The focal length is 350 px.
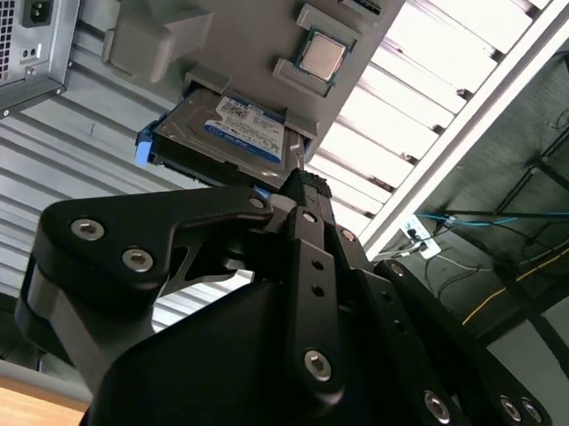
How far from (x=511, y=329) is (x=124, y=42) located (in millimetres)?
1927

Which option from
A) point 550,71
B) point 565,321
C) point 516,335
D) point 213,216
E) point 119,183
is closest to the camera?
point 213,216

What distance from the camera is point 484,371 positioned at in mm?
85

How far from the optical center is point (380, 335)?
0.260 feet

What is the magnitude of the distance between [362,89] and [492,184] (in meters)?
1.18

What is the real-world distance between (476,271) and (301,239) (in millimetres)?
1632

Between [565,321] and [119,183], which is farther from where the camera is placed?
[565,321]

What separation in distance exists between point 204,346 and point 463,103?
36.2cm

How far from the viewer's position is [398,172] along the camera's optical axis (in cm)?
38.6

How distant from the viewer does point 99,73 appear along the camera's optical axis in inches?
13.52

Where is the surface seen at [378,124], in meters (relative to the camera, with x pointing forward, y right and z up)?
(0.359, 0.097, 0.088)

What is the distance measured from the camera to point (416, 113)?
352mm

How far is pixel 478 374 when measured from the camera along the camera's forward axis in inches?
3.29

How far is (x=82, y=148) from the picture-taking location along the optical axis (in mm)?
387

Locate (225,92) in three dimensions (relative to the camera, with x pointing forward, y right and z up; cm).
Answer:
(32.1, -5.2, 10.8)

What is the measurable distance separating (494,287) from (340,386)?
1759mm

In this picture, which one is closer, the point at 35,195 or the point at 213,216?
the point at 213,216

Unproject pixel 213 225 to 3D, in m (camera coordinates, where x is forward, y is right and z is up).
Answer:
(0.098, -0.019, -0.004)

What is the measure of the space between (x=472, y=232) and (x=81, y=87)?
1.39 meters

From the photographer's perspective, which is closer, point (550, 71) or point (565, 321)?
point (550, 71)

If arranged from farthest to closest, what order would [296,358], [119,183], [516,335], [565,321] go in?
[516,335] > [565,321] > [119,183] > [296,358]

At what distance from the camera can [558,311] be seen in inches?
47.65

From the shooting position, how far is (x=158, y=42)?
192mm
